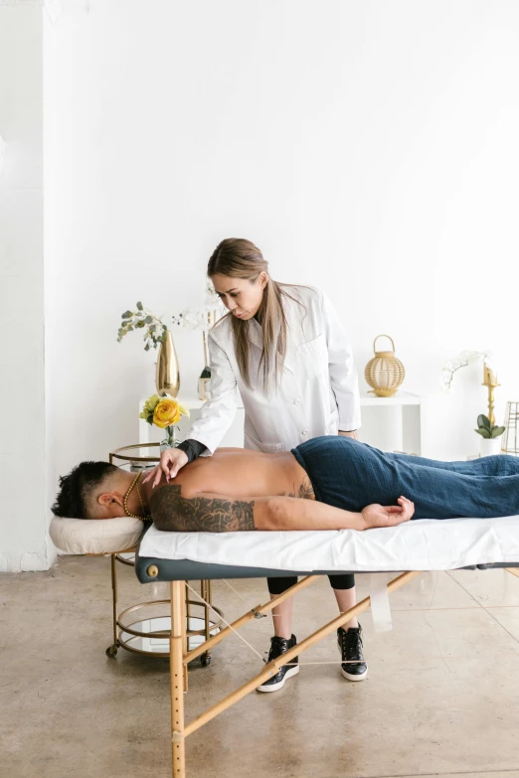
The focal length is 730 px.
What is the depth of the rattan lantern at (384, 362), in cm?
345.7
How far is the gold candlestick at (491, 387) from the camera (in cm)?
359.4
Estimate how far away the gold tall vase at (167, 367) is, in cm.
329.5
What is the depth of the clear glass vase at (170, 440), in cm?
258.6
